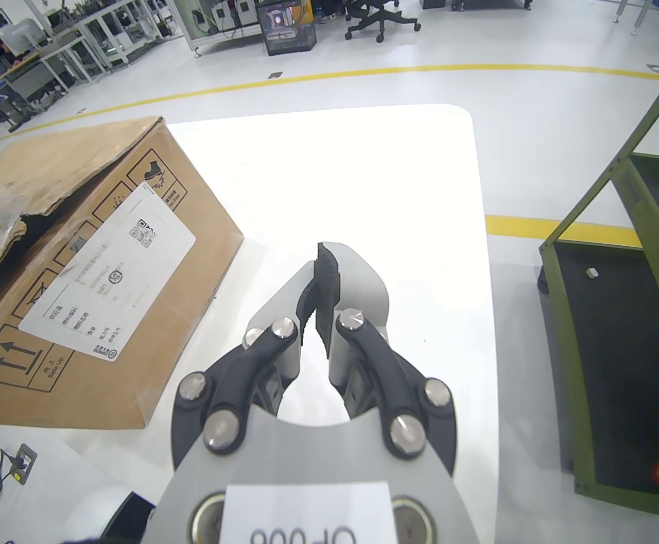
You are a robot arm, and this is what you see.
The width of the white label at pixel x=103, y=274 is 7.4 centimeters.
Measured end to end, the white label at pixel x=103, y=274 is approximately 13.2 centimeters.
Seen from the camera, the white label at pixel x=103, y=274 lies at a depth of 18.1 centimeters.
